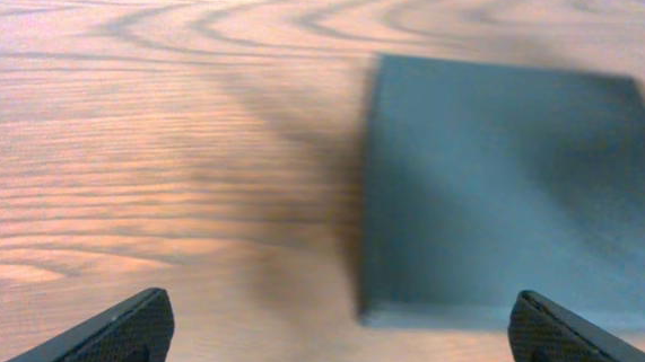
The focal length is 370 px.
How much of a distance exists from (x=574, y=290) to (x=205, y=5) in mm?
412

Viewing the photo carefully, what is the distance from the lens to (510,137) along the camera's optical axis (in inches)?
9.27

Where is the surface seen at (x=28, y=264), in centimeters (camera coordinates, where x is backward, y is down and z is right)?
(-27.0, 6.0, -21.0)

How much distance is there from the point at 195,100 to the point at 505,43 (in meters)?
0.328

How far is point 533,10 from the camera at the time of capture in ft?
1.360

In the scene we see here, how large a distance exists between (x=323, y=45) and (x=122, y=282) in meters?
0.278

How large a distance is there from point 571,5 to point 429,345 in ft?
1.413

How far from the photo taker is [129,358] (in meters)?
0.082

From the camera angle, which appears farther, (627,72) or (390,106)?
(627,72)

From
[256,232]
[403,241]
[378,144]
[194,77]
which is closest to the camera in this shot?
[403,241]

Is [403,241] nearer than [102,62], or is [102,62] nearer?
[403,241]

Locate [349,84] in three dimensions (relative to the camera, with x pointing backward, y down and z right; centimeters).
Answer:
(-35.5, -9.4, 2.7)

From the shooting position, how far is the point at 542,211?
212mm

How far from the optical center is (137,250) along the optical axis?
0.277m

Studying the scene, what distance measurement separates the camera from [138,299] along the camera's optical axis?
0.086 metres

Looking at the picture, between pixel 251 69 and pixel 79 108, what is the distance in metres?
0.154

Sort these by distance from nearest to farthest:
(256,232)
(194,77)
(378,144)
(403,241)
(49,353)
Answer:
1. (49,353)
2. (403,241)
3. (378,144)
4. (256,232)
5. (194,77)

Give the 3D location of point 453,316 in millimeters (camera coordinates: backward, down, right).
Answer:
(-190, 71, 69)

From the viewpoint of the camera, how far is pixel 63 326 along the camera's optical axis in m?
0.253

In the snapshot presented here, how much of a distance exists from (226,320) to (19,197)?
0.625ft

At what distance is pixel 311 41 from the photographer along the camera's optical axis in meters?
0.377

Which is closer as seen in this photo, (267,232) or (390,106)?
(390,106)

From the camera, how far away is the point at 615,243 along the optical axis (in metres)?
0.205
